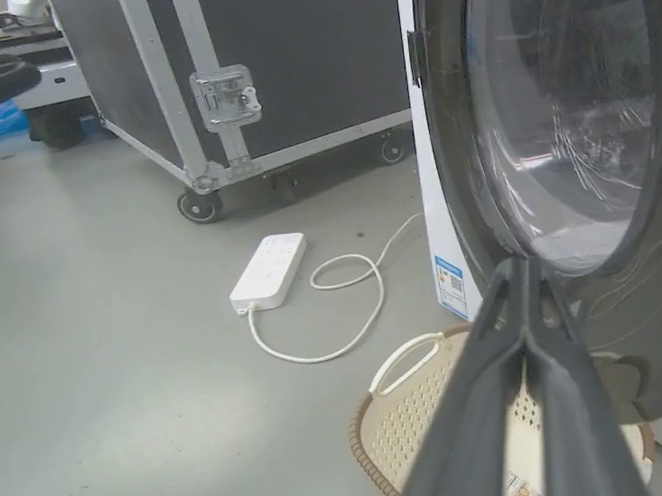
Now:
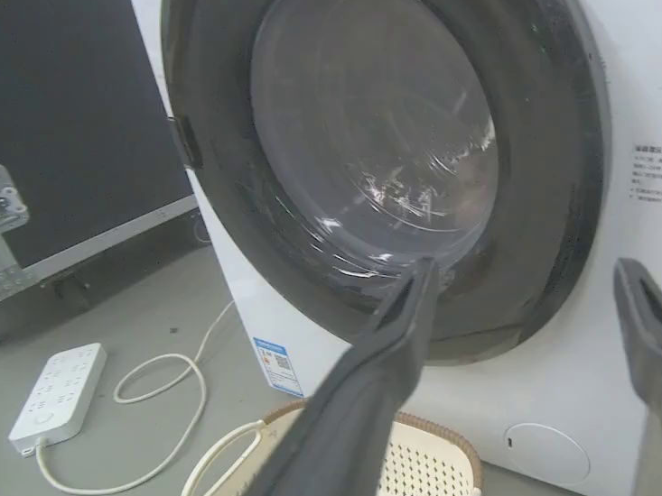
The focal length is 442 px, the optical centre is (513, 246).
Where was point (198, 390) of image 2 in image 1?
[377, 291]
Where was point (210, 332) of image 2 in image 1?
[391, 242]
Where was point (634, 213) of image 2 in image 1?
out of view
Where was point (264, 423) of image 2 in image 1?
[443, 336]
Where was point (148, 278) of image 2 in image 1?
[342, 185]
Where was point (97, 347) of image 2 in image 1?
[300, 237]
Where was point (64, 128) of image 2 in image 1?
[297, 40]
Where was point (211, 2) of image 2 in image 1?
out of view
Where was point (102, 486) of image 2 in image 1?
[297, 355]
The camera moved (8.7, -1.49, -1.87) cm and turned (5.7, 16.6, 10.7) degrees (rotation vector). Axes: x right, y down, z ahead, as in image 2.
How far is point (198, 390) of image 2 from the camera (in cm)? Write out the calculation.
Match in image 1: (377, 291)
Lens distortion: too large to triangulate
Depth ≈ 80.5 cm
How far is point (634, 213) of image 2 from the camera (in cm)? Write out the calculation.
Match in image 1: out of view, so can't triangulate
Depth ≈ 37.3 cm
